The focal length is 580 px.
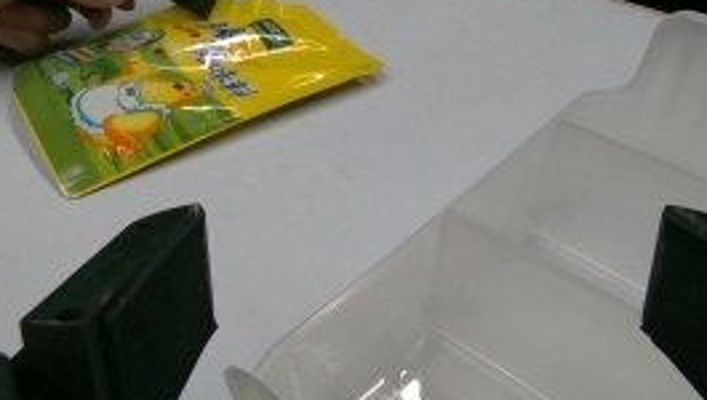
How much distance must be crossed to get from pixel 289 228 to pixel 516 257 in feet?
0.424

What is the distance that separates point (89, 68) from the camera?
0.359 m

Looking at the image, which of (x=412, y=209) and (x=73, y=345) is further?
(x=412, y=209)

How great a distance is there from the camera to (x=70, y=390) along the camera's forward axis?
6.6 cm

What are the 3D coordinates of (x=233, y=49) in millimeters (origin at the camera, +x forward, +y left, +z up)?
(372, 75, 95)

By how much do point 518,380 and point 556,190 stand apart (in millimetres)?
84

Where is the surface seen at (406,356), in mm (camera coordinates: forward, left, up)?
(215, -20, -58)

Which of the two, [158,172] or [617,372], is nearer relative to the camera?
[617,372]

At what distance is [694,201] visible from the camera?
0.673 feet

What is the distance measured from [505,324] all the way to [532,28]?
0.304 metres

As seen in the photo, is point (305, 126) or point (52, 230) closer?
point (52, 230)

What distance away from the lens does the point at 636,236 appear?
23.2 cm

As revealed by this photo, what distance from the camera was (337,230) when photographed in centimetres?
27.3

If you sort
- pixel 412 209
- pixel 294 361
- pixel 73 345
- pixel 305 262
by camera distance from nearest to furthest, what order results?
1. pixel 73 345
2. pixel 294 361
3. pixel 305 262
4. pixel 412 209

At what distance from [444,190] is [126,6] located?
0.851ft

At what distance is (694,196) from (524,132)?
133mm

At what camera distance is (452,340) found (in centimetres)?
21.9

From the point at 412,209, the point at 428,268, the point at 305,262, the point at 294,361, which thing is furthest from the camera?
the point at 412,209

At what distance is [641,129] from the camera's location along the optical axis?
0.840 feet

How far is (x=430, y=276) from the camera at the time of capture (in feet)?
0.671

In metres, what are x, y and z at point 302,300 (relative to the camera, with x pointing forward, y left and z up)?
(0.243, 0.021, -0.042)

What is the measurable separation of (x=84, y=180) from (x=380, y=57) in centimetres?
20.5

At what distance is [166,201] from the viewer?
0.961ft
